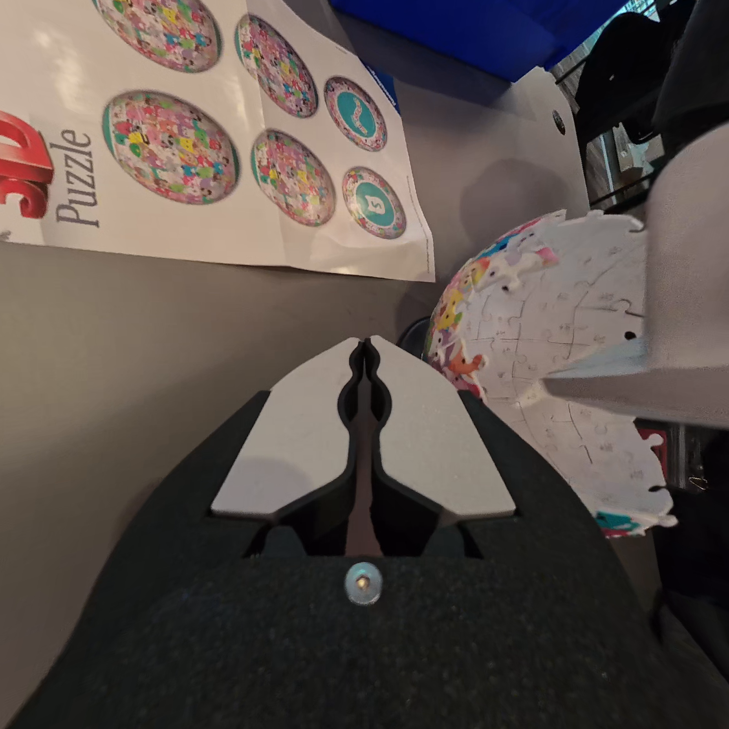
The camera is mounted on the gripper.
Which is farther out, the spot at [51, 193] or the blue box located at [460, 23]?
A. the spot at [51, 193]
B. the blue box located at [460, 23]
B. the blue box located at [460, 23]
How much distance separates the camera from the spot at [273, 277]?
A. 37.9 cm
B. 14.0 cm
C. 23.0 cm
B. 14.0 cm
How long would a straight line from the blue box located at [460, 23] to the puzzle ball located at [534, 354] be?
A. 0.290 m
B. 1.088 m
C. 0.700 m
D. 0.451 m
A. 0.290 m
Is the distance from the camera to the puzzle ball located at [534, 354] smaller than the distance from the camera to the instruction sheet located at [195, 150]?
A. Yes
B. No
A. Yes
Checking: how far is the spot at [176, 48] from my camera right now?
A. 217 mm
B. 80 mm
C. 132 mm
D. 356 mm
C. 132 mm
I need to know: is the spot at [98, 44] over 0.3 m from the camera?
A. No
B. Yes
A. No
